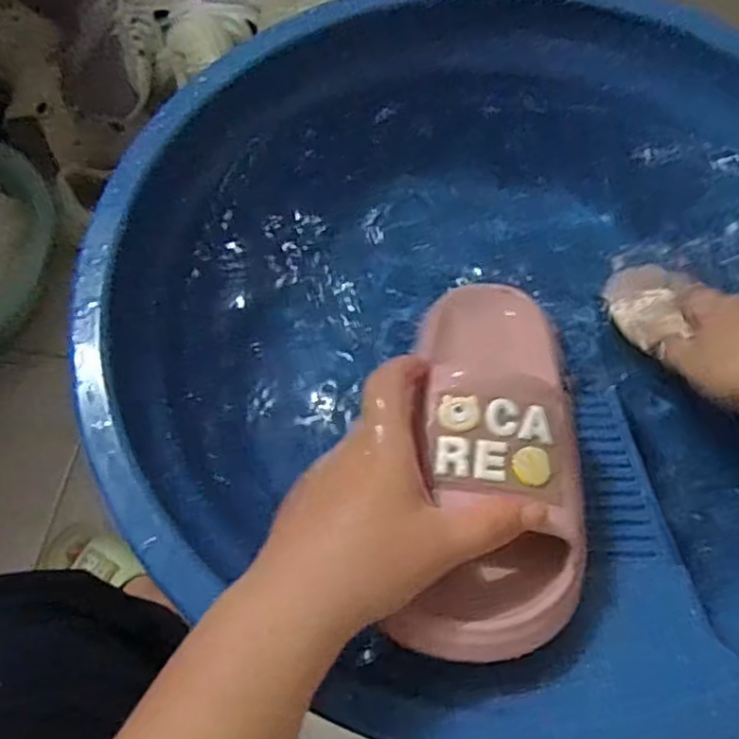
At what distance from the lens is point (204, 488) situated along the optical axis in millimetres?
383

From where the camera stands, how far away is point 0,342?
0.84 m

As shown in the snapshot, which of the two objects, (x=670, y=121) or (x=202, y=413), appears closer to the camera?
(x=202, y=413)

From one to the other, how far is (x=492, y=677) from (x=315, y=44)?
0.43 meters

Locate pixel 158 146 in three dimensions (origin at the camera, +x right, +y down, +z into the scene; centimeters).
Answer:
(-13.7, -14.4, 44.9)

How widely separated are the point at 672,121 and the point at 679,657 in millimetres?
363

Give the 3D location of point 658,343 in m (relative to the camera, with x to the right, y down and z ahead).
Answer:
(0.184, -0.016, 0.449)

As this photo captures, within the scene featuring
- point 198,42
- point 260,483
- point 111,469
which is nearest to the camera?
point 111,469

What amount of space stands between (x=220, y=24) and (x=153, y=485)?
2.503 feet

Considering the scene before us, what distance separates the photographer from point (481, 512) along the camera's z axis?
0.29 meters

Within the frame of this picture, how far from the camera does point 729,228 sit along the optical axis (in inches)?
18.61

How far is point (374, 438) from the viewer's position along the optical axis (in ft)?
1.00

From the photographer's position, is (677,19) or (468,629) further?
(677,19)

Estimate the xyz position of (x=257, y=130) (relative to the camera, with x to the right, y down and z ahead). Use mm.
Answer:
(-79, -169, 495)

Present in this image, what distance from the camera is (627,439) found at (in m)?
0.42

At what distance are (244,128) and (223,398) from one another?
19.5 centimetres

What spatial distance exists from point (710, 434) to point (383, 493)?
26.3 centimetres

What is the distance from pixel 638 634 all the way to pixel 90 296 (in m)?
0.34

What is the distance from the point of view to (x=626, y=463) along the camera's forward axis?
405 millimetres

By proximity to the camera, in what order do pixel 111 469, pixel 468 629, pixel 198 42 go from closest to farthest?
pixel 468 629
pixel 111 469
pixel 198 42

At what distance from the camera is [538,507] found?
301 millimetres

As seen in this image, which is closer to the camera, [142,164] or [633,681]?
[633,681]

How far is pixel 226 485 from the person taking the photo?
399mm
